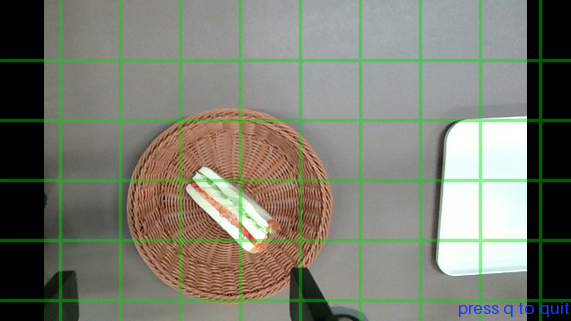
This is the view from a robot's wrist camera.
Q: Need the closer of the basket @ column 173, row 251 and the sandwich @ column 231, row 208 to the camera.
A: sandwich
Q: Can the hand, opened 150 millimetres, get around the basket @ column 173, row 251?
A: no
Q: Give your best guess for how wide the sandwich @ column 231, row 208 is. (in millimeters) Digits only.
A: 54
